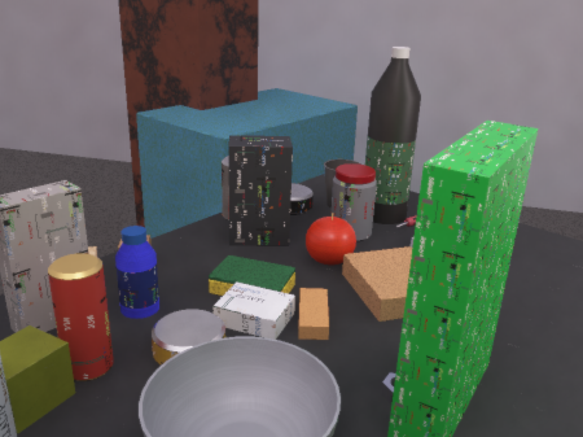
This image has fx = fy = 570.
camera to the jar @ (355, 197) distance pls -> 0.943 m
Estimate the camera's range to the box @ (35, 374). -> 0.567 m
Say which is more distant from the camera: the spot at (429, 371) or the spot at (257, 278). -> the spot at (257, 278)
depth from camera for the spot at (156, 62) -> 2.151 m
Which sits closer to the camera, the spot at (434, 346) or the spot at (95, 227), in this frame? -> the spot at (434, 346)
depth of the spot at (218, 241) -> 0.967 m
What's the distance from my viewpoint to the spot at (470, 283)? -> 0.460 m
